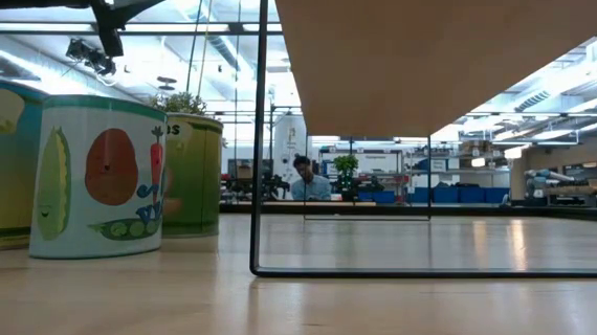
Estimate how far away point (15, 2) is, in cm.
39.3
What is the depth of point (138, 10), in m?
0.46
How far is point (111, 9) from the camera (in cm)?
44.1
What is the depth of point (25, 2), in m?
0.40
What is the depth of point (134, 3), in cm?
44.7
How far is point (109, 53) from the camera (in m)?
0.46
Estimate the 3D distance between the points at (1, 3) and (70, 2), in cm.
6.5
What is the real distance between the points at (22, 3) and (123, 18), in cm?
10.0
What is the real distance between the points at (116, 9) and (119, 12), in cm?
0.4
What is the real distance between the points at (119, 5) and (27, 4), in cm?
9.5
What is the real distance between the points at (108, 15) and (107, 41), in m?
0.03
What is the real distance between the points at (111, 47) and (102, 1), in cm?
5.8
